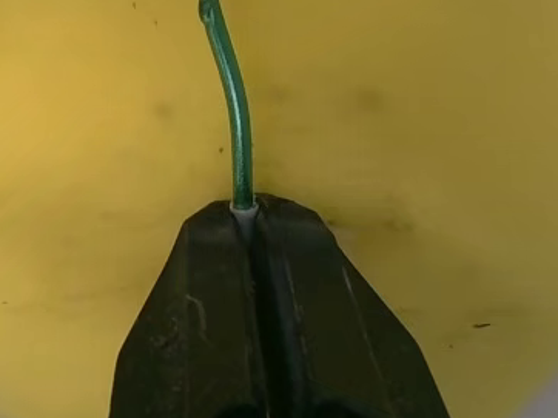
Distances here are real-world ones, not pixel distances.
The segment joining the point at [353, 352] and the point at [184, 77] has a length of 5.1 cm.
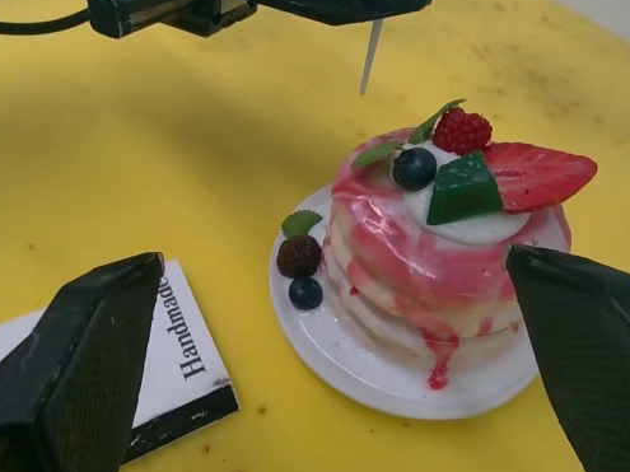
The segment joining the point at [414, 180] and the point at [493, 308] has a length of 4.8 cm.
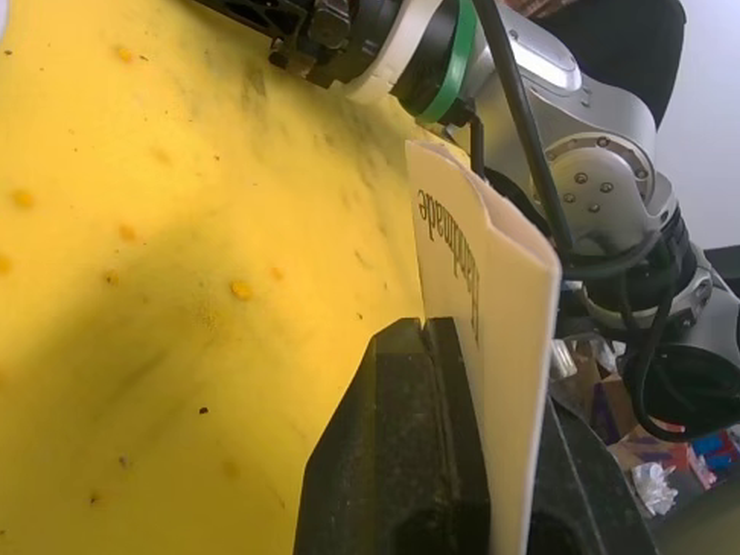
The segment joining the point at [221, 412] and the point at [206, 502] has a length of 2.2 cm.
